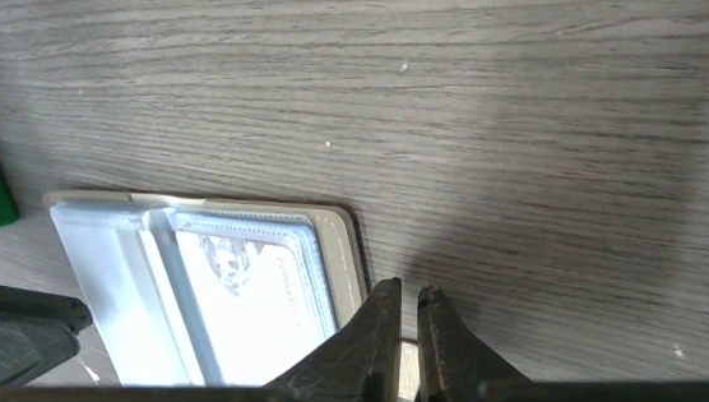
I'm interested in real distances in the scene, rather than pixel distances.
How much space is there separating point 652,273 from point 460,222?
45 millimetres

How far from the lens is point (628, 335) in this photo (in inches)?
4.58

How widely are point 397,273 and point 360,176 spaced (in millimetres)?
29

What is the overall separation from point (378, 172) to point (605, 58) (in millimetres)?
62

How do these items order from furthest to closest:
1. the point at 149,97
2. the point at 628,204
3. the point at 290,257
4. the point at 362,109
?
the point at 149,97, the point at 290,257, the point at 362,109, the point at 628,204

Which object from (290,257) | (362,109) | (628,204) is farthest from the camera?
(290,257)

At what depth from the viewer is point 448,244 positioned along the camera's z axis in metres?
0.138

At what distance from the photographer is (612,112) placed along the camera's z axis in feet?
0.337

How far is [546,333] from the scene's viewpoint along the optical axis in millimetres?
129

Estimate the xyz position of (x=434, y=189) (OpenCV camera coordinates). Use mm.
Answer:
(20, -3, 134)

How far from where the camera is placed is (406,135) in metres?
0.134

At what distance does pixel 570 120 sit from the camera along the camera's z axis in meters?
0.108

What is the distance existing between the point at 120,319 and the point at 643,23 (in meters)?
0.214

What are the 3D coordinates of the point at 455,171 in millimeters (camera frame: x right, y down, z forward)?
(24, -7, 129)

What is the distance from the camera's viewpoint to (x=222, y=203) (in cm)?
18.2

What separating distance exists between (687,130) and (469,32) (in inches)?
1.86

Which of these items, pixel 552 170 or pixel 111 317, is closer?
pixel 552 170

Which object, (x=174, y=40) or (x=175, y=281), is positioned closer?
(x=174, y=40)

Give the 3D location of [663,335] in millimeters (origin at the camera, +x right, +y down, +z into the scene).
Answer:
(67, 29, 111)

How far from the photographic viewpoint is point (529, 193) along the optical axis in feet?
0.392

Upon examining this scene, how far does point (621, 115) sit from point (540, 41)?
2.2 centimetres

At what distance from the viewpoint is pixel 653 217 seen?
0.104m
